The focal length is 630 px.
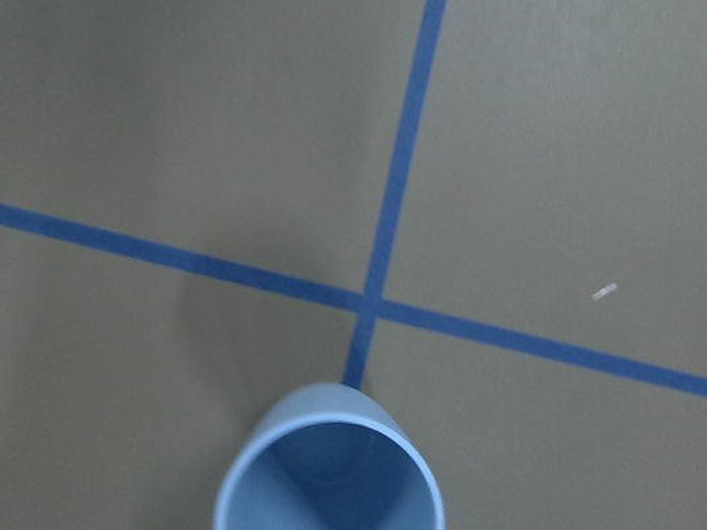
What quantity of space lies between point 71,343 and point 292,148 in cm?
14.5

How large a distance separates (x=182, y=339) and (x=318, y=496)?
0.103 meters

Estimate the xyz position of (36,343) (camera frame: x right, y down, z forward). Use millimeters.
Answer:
(-154, 38, 314)

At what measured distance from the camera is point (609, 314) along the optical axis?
333mm

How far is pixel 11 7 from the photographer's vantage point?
30.8 cm

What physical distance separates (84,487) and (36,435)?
3.5cm

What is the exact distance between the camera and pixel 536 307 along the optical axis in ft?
1.085

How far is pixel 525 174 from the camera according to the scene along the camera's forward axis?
12.91 inches

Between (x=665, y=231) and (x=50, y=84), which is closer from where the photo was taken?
(x=50, y=84)

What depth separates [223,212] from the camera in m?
0.318

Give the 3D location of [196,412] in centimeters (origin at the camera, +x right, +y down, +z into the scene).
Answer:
(-7.9, 7.4, 32.0)

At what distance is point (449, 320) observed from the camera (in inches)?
12.89

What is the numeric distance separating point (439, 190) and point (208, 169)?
11.7 centimetres

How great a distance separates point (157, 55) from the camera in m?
0.314

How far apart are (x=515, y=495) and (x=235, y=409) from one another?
6.07 inches

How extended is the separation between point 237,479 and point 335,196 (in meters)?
0.152

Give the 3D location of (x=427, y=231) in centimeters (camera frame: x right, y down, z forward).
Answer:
(3.8, -1.7, 32.5)

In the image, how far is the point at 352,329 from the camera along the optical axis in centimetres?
32.4

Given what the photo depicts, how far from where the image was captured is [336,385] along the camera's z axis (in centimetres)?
31.5
